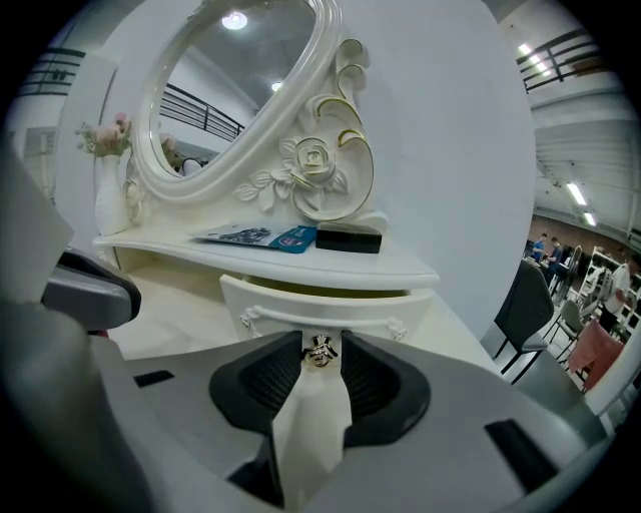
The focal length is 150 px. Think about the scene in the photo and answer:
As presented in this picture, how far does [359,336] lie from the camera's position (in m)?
0.097

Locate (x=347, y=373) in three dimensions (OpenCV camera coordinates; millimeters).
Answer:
(19, 85, 93)

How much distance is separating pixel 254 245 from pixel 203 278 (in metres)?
0.186

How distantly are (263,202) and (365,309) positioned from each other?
20.5cm

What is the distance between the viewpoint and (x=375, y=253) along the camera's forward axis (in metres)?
0.139

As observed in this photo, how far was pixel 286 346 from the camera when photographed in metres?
0.088

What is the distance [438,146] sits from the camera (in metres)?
0.192

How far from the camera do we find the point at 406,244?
0.253 meters

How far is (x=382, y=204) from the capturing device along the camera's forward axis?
9.09 inches

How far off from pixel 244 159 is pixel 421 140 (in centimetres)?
28.6

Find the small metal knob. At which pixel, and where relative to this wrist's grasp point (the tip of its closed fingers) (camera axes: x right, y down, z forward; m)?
[321, 352], offset (0.007, 0.020, -0.001)

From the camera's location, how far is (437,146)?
0.629 ft

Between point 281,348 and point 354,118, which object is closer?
point 281,348

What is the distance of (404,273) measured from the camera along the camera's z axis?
10.7 cm

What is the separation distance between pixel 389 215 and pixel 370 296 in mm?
177

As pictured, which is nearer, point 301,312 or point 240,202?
point 301,312

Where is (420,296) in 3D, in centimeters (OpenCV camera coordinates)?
(8.1, 3.2, 10.9)

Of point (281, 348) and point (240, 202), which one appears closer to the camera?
point (281, 348)
